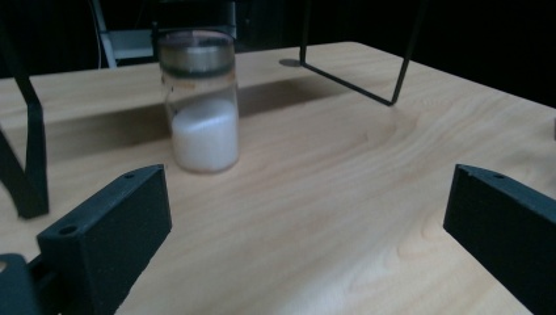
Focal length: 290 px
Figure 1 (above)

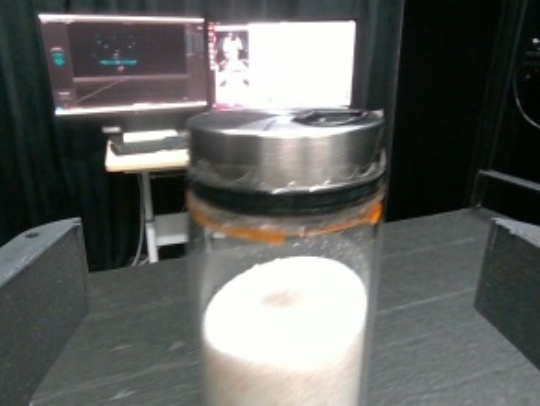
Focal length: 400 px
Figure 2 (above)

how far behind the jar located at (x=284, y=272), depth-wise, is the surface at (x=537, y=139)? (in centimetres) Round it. Roughly 111 cm
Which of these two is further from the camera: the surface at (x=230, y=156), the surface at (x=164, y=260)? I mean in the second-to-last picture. The surface at (x=230, y=156)
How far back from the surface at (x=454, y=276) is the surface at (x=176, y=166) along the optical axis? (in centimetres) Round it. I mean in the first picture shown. Roughly 8 cm
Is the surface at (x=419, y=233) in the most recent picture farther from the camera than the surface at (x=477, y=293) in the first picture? Yep
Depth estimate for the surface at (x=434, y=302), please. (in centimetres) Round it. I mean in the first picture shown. Roughly 19 cm
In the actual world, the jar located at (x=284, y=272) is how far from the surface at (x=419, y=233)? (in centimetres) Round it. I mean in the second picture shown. Roughly 25 cm
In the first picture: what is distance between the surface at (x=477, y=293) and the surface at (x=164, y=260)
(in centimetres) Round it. Roughly 22 cm
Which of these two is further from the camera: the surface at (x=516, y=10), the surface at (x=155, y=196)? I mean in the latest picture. The surface at (x=155, y=196)
